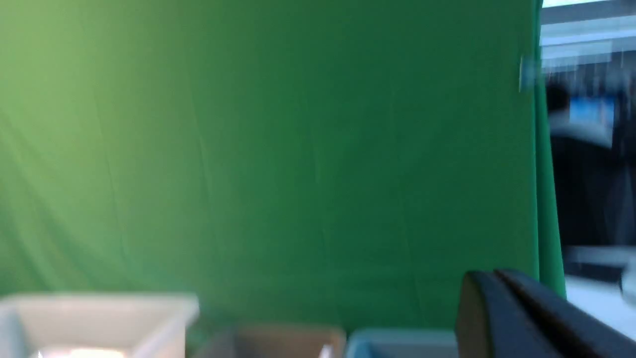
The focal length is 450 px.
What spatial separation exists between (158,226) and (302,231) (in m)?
0.264

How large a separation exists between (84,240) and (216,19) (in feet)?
1.560

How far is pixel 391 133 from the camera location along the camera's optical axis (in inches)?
26.40

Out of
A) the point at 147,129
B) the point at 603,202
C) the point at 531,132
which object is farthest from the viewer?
the point at 603,202

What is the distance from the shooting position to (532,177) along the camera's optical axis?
632 mm

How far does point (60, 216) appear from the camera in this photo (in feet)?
2.780

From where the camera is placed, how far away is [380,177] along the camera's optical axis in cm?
68.8

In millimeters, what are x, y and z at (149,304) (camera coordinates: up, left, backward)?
(-201, 305, -779)

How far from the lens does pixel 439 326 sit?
707 millimetres

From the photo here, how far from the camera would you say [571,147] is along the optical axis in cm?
169.1

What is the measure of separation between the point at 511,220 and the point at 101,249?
707 millimetres

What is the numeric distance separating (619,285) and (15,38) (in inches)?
56.08

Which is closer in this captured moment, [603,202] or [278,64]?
[278,64]

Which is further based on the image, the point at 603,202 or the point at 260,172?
the point at 603,202

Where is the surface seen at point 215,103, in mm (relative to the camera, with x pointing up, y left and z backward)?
(137, 182, -734)

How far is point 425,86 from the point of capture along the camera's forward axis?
645mm

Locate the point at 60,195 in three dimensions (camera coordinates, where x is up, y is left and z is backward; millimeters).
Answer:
(-15, 495, -841)

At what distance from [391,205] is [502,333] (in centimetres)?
61.5

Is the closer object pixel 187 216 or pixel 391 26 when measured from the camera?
pixel 391 26

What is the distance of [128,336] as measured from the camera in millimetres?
787

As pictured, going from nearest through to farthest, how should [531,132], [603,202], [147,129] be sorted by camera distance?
[531,132], [147,129], [603,202]

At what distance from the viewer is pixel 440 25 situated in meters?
0.623

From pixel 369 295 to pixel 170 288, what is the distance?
0.360 metres
